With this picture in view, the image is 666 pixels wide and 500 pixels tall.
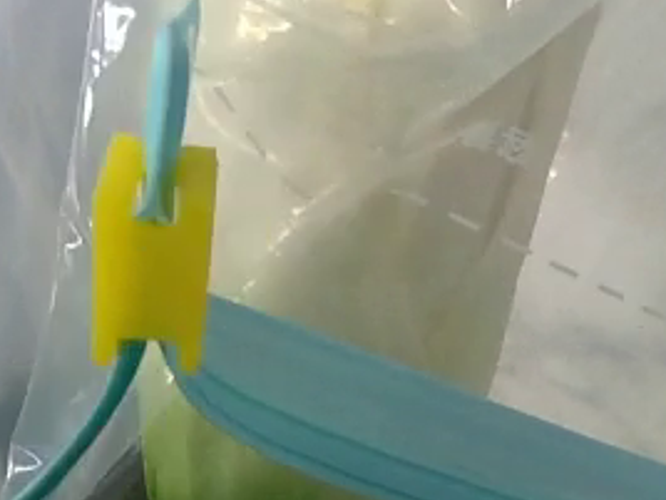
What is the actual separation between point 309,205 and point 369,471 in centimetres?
3.4

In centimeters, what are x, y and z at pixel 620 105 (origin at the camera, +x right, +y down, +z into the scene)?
(8.3, -4.1, 28.3)

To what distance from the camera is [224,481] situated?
0.097m

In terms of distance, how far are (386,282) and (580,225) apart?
197 mm

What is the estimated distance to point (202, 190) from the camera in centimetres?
9.6

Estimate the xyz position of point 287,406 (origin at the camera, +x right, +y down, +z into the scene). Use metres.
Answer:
(-0.004, 0.015, 0.093)

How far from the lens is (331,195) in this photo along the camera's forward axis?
0.114 meters

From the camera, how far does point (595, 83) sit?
283mm

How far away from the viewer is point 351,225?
4.44 inches

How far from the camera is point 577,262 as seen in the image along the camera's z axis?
0.986 ft

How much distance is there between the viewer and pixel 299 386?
9.4 cm

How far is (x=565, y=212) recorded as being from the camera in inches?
11.75

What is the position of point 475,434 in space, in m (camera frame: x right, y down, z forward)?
(0.014, 0.019, 0.097)

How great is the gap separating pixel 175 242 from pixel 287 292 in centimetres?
1.8

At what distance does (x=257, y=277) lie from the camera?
0.353ft
